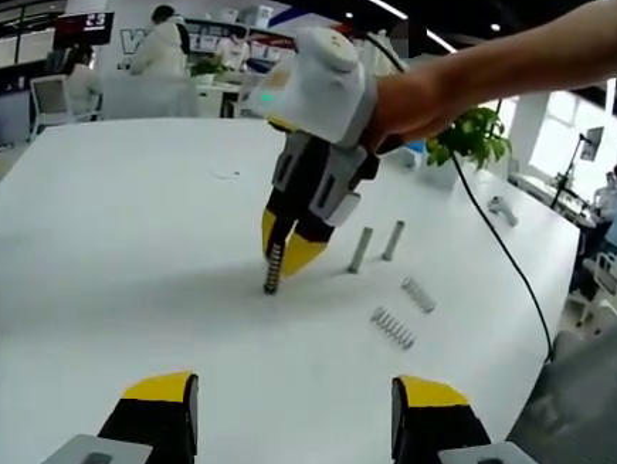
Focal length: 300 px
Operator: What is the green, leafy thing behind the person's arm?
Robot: A potted plant
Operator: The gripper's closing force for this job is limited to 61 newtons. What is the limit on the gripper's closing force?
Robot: 61 newtons
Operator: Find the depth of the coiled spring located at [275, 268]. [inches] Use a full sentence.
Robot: Looking through the camera, the coiled spring located at [275, 268] is about 11.2 inches away.
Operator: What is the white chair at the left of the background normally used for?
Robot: It is normally used for sitting on.
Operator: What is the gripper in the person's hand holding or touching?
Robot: It is holding a dark coiled metal spring upright on the table.
